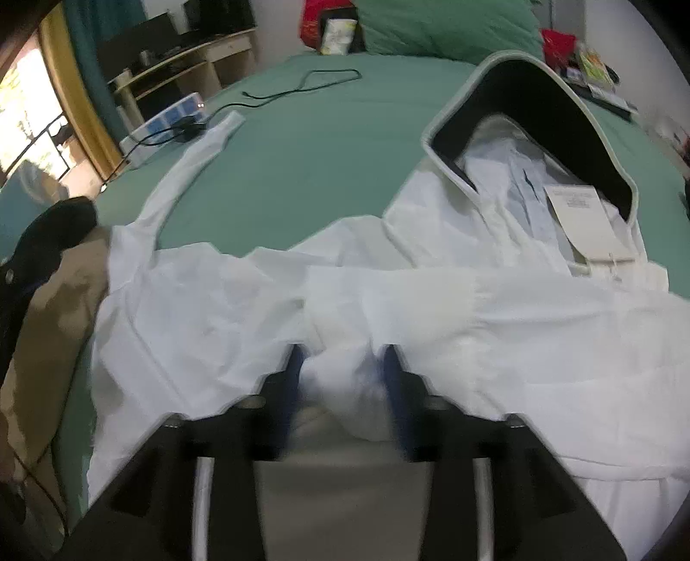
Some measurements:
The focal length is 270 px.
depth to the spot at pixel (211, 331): 5.4 inches
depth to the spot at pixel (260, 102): 16.4 inches
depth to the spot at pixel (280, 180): 8.7 inches
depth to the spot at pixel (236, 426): 2.5 inches
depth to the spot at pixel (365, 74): 17.7 inches
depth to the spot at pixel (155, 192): 9.2 inches
